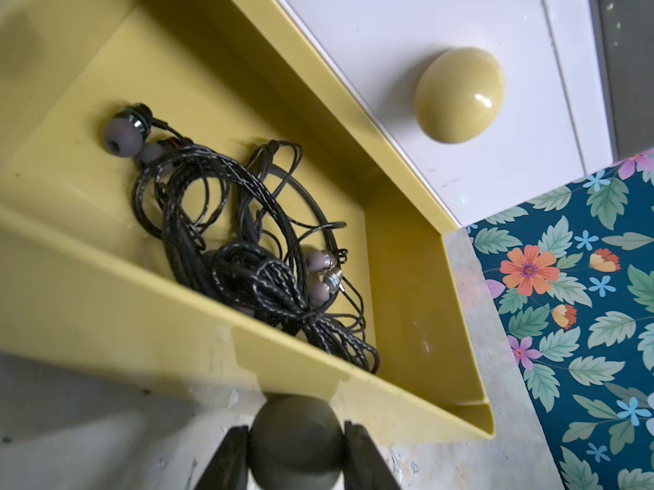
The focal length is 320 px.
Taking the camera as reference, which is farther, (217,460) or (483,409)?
(483,409)

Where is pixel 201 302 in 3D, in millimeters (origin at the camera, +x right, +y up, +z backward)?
(-25, -11, -59)

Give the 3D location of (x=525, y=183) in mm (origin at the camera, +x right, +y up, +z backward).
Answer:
(99, 28, -171)

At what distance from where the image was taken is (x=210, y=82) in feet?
0.515

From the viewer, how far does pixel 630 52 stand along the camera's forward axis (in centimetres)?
11.9

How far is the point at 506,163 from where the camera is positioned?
159 millimetres

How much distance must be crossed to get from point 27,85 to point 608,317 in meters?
0.765

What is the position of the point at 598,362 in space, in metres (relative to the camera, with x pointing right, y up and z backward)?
(0.467, -0.193, -0.581)

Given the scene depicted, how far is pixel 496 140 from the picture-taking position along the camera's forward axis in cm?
14.7

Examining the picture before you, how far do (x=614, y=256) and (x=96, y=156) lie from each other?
2.429ft

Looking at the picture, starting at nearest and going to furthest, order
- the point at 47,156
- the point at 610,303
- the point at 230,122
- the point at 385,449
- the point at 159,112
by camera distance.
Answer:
the point at 47,156
the point at 159,112
the point at 230,122
the point at 385,449
the point at 610,303

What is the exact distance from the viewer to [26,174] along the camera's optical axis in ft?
0.272

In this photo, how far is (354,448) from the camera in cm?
7.9

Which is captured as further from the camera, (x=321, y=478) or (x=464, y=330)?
(x=464, y=330)

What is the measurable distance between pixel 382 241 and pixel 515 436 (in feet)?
1.212

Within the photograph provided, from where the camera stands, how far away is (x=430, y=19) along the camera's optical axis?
0.349 feet

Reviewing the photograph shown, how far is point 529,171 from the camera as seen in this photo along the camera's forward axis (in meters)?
0.164

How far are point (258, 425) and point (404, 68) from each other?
0.120 m

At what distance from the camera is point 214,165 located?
12.9 centimetres

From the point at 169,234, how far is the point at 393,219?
15.8 cm

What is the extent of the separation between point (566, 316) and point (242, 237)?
67.9cm

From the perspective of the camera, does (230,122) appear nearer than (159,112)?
No

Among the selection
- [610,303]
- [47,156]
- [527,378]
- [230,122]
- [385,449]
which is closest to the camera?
[47,156]
